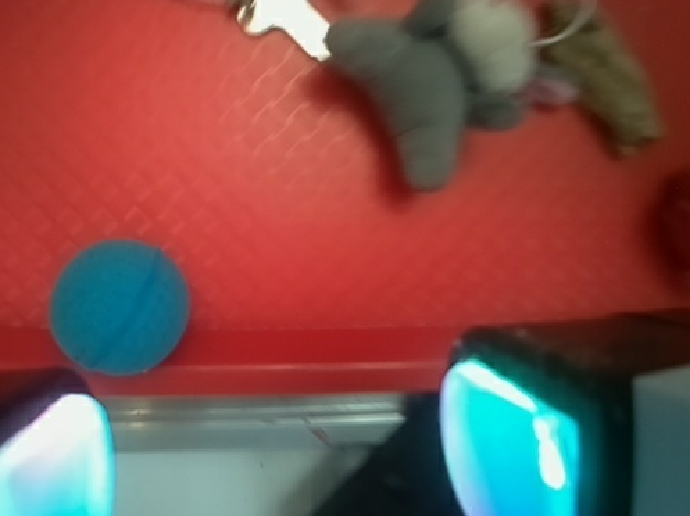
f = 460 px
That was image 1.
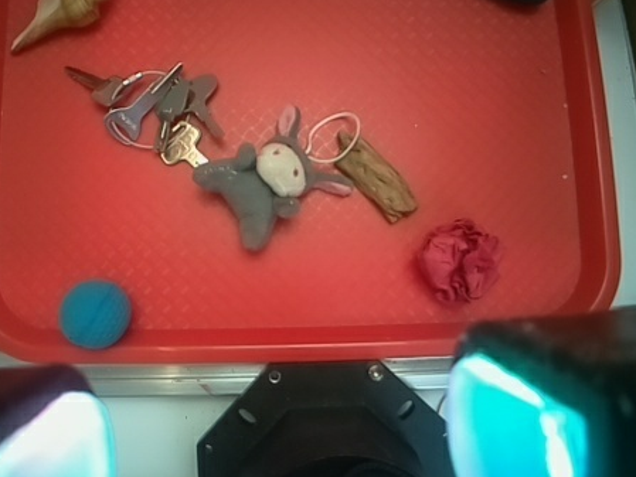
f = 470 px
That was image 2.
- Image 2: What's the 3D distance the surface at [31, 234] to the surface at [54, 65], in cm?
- 11.6 centimeters
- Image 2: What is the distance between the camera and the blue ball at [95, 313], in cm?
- 26.6 centimeters
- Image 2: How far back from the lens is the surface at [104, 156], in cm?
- 29.7 centimeters
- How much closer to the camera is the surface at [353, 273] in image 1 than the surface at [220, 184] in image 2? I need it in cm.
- 9.9 centimeters
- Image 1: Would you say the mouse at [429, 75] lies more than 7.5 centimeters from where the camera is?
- yes
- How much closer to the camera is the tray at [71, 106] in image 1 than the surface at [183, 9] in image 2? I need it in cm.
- 14.6 centimeters
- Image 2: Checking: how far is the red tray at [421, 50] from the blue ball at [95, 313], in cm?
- 27.0 centimeters
